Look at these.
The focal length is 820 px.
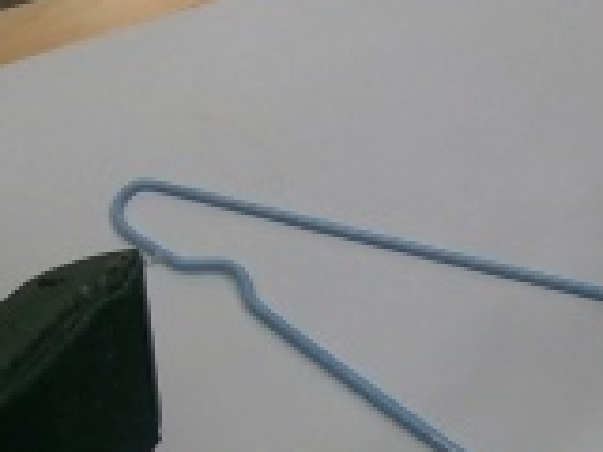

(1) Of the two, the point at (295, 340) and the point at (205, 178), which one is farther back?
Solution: The point at (205, 178) is more distant.
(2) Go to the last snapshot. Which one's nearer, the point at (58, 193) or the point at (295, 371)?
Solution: That's the point at (295, 371).
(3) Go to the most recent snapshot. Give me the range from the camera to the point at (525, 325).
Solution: 29.8 centimetres.
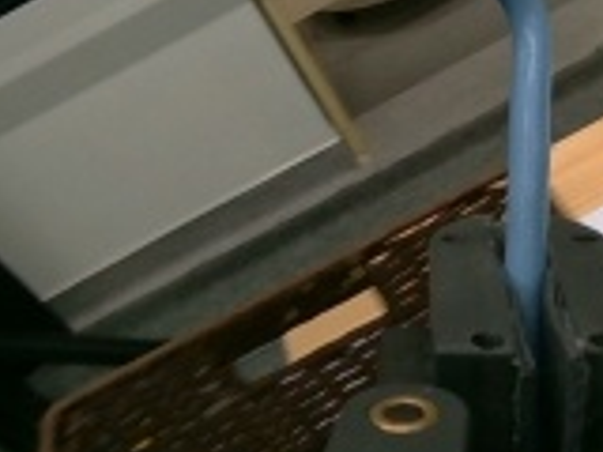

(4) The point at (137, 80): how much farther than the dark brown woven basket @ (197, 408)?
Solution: 99.6 centimetres farther.
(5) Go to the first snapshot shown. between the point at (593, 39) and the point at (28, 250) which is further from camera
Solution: The point at (593, 39) sits farther back.
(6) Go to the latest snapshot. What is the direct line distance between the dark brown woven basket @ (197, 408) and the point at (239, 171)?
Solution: About 115.5 centimetres.
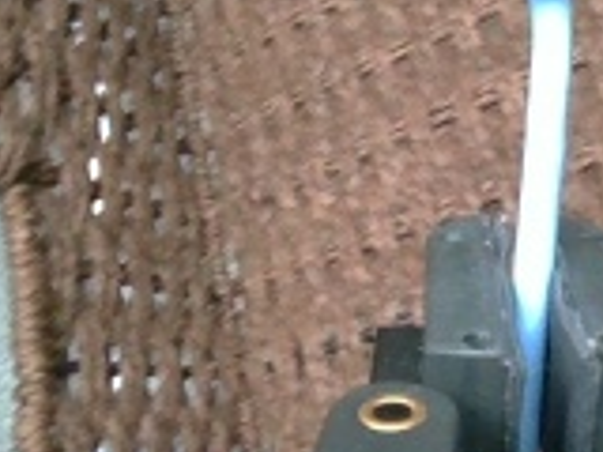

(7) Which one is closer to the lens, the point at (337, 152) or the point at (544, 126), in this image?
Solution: The point at (544, 126) is the nearer one.
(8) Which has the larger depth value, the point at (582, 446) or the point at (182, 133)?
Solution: I'd go with the point at (182, 133).
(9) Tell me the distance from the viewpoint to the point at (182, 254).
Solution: Roughly 23.7 centimetres.
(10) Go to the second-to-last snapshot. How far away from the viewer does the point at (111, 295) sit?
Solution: Its depth is about 161.3 centimetres.
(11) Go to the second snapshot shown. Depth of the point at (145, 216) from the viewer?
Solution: Roughly 155.1 centimetres.
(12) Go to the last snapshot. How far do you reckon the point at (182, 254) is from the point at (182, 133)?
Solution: About 4.1 centimetres apart.
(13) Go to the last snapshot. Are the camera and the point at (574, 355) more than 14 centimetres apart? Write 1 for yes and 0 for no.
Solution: 0
